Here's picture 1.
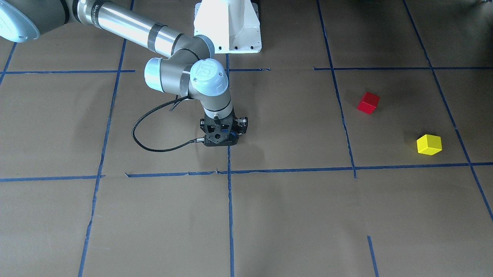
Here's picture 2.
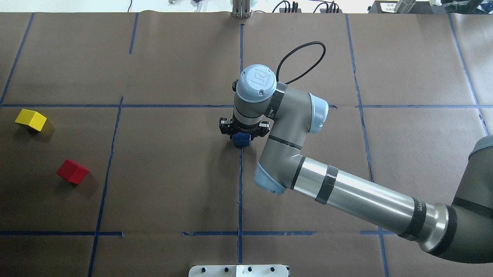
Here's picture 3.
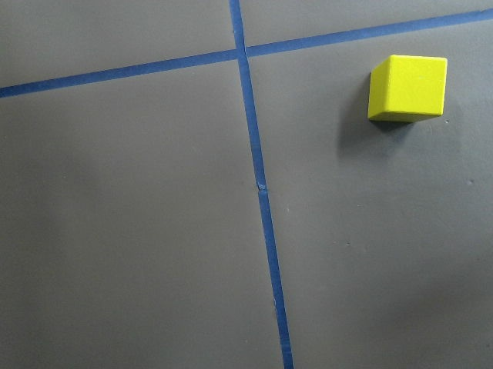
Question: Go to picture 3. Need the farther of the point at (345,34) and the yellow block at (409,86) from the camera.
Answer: point at (345,34)

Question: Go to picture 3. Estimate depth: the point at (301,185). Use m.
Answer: 0.354

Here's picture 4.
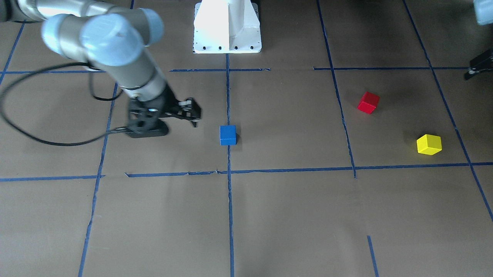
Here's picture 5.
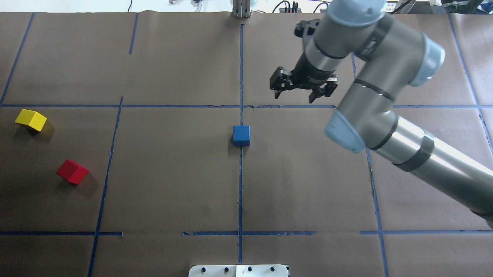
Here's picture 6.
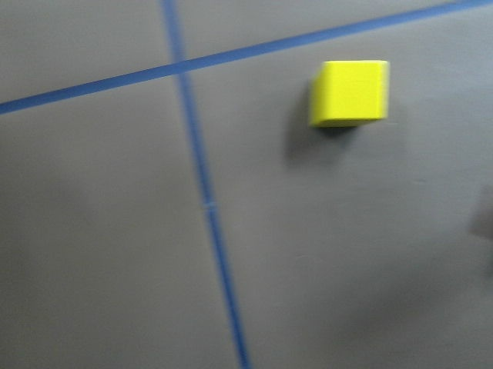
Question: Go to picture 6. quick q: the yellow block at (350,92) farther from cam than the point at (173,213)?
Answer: nope

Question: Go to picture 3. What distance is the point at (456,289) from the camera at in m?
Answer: 0.359

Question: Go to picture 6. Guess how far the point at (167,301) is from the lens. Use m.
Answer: 0.345

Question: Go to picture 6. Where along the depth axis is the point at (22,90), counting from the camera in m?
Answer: 0.329

